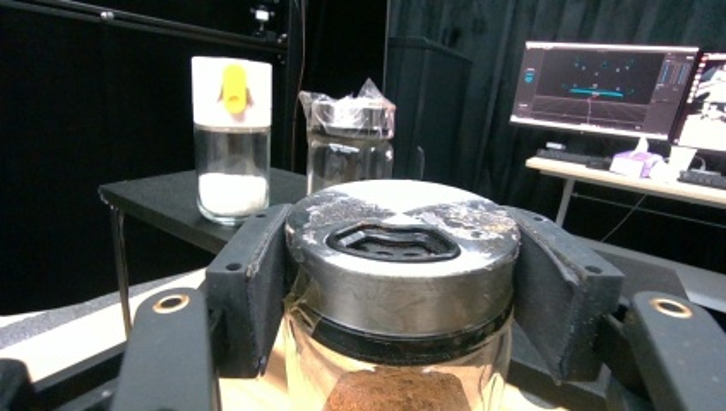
Say which is more distant from the camera: the spot at x=694, y=196 or the spot at x=250, y=262. the spot at x=694, y=196
The spot at x=151, y=266 vs the spot at x=569, y=286: is the first one nearer the camera? Answer yes or no. no
quick q: the spot at x=668, y=168 under 300 centimeters from the cam? Answer yes or no. yes
For my depth test, please say which of the spot at x=24, y=244 and the spot at x=254, y=268 is the farther object. the spot at x=24, y=244
what is distance between the spot at x=151, y=266 and the spot at x=569, y=286
Roughly is fine. 152 centimeters
